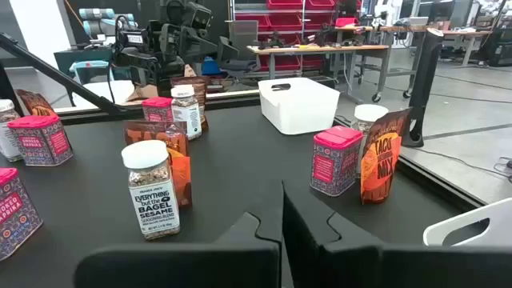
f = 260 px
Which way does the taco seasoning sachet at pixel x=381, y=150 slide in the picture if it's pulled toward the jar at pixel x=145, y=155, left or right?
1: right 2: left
2
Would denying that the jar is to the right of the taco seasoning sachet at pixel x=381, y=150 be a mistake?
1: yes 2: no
2
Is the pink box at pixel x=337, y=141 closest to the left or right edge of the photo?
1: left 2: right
2
